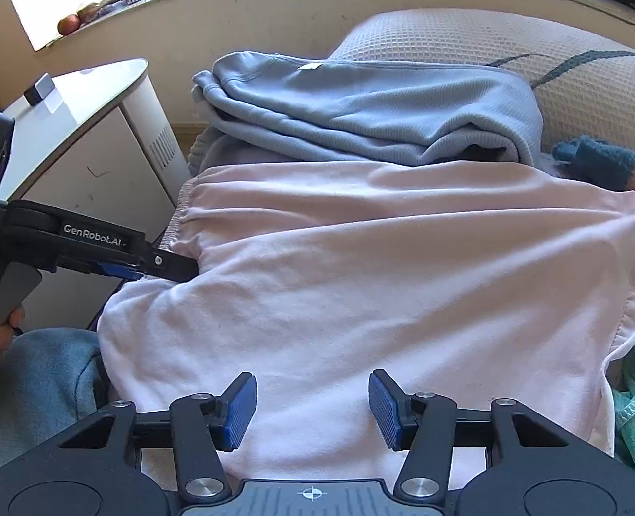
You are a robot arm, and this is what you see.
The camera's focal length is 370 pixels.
<question>Point to a bed, then give the depth in meters. (Use n/a if it's out of view.)</question>
<answer>(584, 113), 0.286 m</answer>
<question>Checking: how far is the grey garment at pixel (362, 108) from my camera right now? Report lengths in meters. (Use n/a if it's out of view.)</question>
<answer>approximately 0.288 m</answer>
<question>For this image, determine the depth of the spot at pixel (501, 424). Report lengths in meters.</question>
<answer>approximately 0.071 m</answer>
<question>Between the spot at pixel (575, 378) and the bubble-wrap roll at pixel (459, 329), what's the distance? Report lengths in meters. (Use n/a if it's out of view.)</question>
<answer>n/a</answer>
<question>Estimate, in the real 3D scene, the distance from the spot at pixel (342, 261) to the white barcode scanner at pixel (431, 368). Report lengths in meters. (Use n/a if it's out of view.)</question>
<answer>n/a</answer>
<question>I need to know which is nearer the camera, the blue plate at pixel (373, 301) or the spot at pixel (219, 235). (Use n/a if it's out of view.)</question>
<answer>n/a</answer>
